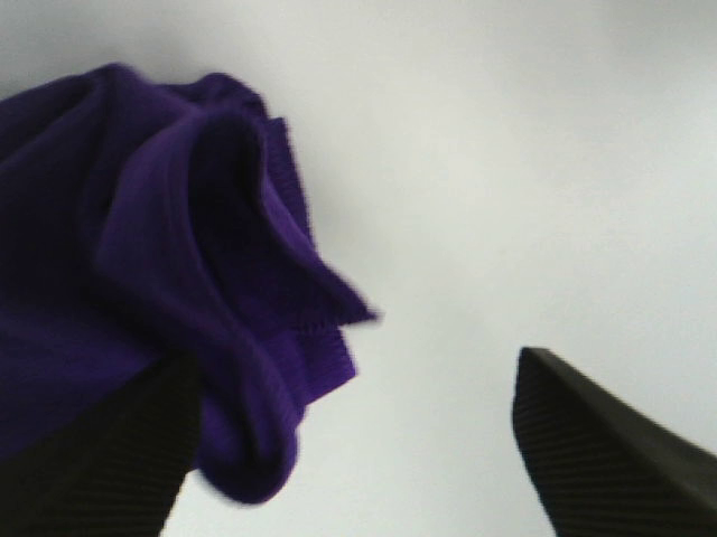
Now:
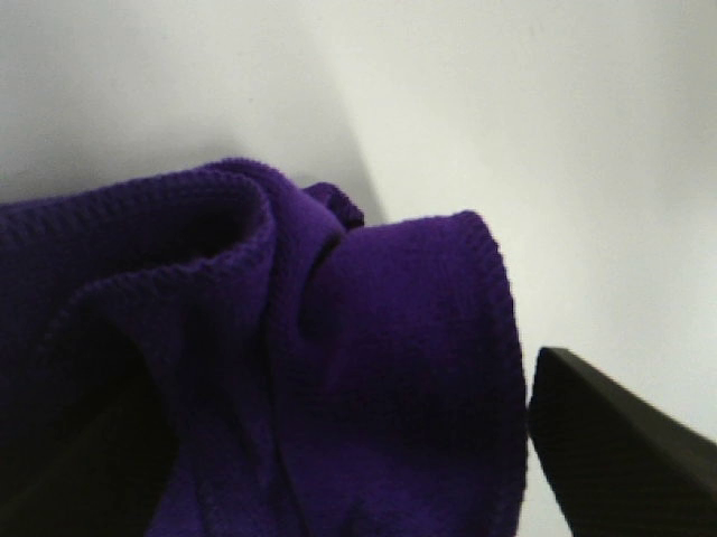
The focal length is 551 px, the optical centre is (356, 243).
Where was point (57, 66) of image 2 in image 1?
out of view
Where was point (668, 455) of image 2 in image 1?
on the gripper
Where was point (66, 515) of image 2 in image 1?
on the gripper
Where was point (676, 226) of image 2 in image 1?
[629, 79]
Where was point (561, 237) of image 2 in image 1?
[490, 103]
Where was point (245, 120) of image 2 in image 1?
[150, 30]
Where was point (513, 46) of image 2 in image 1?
out of view
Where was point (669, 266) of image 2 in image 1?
[625, 120]
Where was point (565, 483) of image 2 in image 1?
on the gripper
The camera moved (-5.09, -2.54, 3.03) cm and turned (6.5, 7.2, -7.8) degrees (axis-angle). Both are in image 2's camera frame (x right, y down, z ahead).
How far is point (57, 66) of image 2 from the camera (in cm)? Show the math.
Match in image 1: out of view, so can't triangulate
Depth by eye ≈ 12.1 cm
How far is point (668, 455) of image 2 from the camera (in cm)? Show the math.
Match in image 1: it moves with the camera, so can't triangulate
Depth by eye ≈ 7.7 cm
